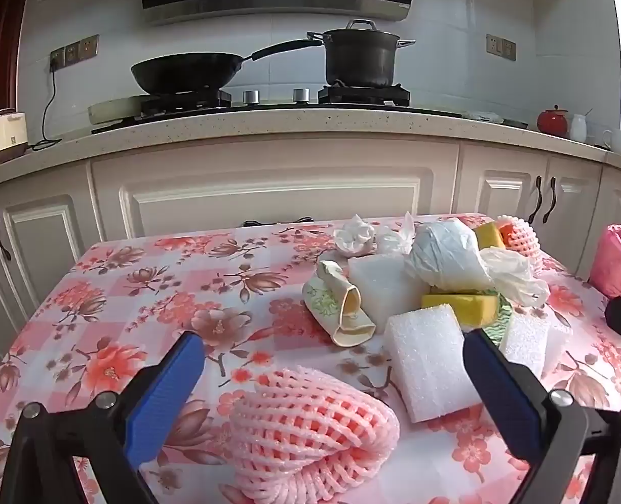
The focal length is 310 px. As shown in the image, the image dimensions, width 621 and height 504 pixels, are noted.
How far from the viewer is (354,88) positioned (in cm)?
67.8

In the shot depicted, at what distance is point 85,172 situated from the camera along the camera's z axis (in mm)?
485

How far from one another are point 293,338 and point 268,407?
0.483ft

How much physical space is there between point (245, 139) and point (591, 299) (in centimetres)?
60.7

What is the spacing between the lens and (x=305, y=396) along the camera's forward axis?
0.485 feet

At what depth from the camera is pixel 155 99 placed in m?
0.629

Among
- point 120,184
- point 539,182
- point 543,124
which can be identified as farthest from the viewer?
point 543,124

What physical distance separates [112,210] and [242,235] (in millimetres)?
285

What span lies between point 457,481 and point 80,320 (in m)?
0.417

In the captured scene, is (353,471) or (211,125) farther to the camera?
(211,125)

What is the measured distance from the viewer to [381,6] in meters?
0.799

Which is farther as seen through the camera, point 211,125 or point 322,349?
point 211,125

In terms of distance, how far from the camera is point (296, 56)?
3.095 ft

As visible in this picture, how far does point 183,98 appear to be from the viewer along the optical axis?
0.648 m

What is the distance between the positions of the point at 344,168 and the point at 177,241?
326mm

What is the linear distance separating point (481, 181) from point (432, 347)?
1.782 feet

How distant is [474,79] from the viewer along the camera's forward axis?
102.3 centimetres

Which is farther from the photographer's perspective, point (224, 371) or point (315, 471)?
point (224, 371)

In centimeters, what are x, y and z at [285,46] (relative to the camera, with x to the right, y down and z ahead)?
(-7.1, -50.6, 65.3)

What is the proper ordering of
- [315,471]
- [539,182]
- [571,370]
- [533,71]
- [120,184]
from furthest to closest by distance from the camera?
[533,71], [539,182], [120,184], [571,370], [315,471]

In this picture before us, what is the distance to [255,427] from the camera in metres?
0.139

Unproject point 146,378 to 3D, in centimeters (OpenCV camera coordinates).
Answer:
(-5.1, 3.9, 8.2)

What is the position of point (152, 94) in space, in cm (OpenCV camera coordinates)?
(-41.1, -39.4, 65.0)
